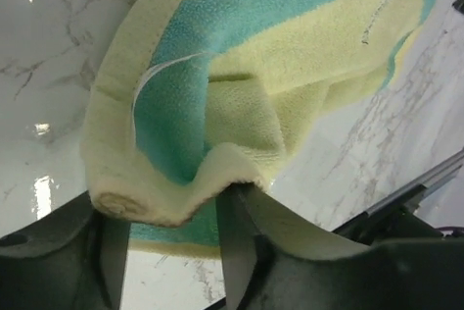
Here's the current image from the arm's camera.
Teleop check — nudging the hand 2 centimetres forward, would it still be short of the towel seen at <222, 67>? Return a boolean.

True

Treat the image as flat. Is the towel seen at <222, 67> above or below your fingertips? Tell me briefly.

In the image, the towel seen at <222, 67> is above the fingertips.

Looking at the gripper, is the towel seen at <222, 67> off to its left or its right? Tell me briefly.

right

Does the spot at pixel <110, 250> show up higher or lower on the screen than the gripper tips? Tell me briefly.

In the image, the spot at pixel <110, 250> appears lower than the gripper tips.

